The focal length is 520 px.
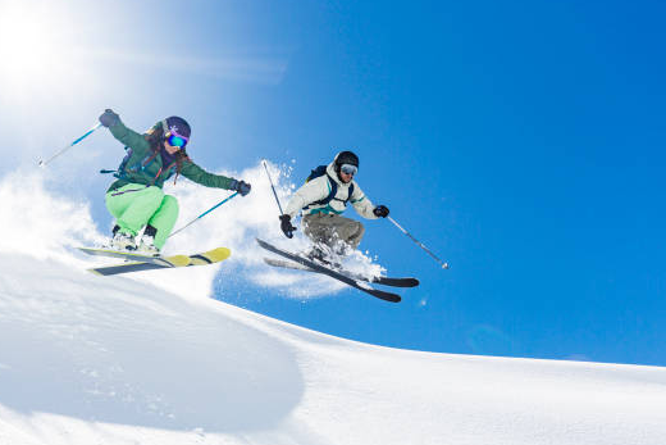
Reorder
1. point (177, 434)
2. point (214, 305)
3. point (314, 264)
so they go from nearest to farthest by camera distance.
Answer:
1. point (177, 434)
2. point (314, 264)
3. point (214, 305)

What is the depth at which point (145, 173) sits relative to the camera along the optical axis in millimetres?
8149

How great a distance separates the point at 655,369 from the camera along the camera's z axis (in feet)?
44.8

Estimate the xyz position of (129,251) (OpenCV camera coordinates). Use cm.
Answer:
(-314, 46, 791)

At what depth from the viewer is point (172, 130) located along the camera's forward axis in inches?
320

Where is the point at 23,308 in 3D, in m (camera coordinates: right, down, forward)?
(-4.50, 1.25, 7.39)

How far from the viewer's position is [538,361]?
1424 cm

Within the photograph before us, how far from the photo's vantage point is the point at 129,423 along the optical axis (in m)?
4.97

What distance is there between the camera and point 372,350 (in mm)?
12928

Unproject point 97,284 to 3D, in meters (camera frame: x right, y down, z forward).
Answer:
(-4.47, 1.17, 9.71)

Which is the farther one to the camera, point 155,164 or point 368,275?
point 368,275

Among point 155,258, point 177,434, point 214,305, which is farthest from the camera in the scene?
point 214,305

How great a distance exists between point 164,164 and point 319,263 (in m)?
3.41

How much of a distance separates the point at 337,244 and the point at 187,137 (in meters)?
3.45

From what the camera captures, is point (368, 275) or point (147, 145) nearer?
point (147, 145)

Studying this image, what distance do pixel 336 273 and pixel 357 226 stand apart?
104 centimetres

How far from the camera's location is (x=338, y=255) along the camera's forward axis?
9993mm

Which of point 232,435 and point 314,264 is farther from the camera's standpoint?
point 314,264

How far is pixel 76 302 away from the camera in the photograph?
830 cm

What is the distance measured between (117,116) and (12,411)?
454cm

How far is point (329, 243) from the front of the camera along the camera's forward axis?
32.7ft

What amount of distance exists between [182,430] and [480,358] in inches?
413

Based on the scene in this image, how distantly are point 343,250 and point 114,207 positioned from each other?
13.8 ft
